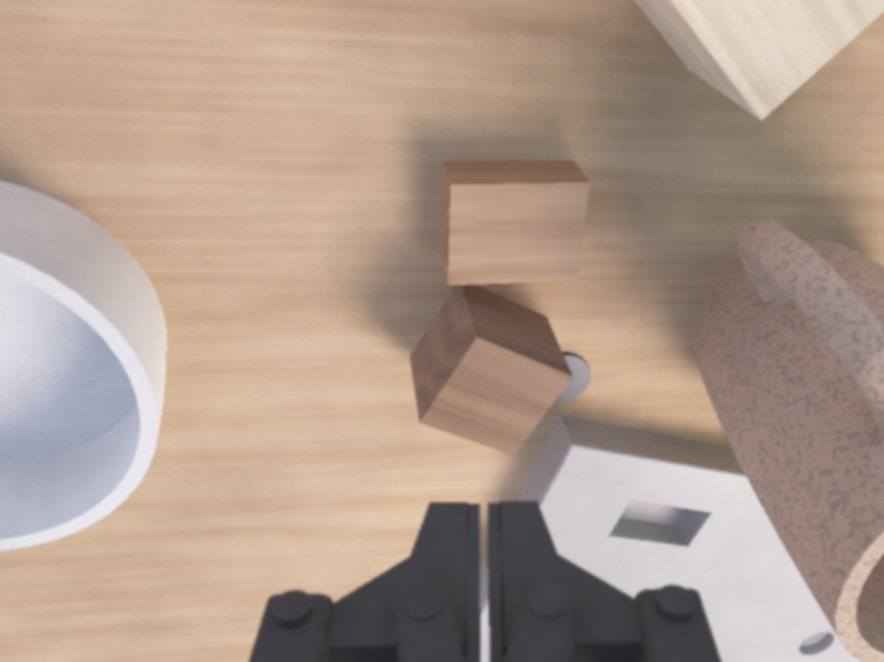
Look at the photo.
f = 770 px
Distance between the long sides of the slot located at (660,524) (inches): 0.7 inches
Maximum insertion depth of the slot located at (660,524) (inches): 0.4 inches
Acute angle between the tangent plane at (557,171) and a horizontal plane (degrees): 90°
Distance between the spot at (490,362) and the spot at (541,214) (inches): 1.6 inches
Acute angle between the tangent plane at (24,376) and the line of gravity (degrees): 90°
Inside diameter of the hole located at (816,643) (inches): 0.6 inches
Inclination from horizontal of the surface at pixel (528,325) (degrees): 90°
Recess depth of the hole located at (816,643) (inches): 0.2 inches
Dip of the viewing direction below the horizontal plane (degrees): 56°
